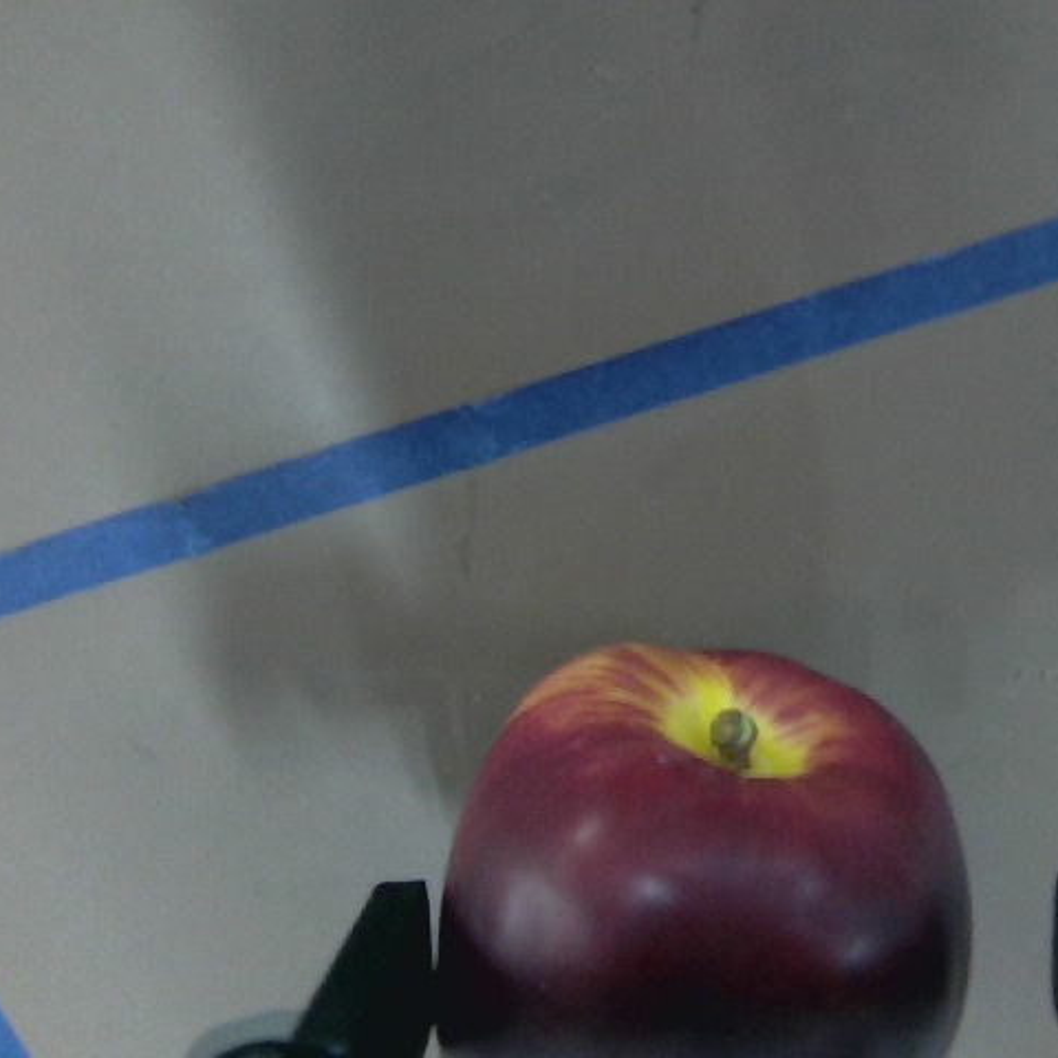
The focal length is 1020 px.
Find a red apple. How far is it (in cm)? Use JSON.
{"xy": [706, 860], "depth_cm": 12.3}
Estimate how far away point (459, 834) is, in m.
0.14
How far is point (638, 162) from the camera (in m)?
0.15
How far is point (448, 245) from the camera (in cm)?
15.0
